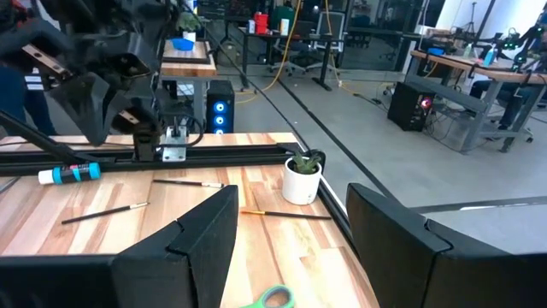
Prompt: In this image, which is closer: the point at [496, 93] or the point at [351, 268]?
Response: The point at [351, 268] is closer to the camera.

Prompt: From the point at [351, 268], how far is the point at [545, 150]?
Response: Close to 4.10 m.

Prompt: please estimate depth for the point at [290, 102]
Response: 3.76 m from the camera.

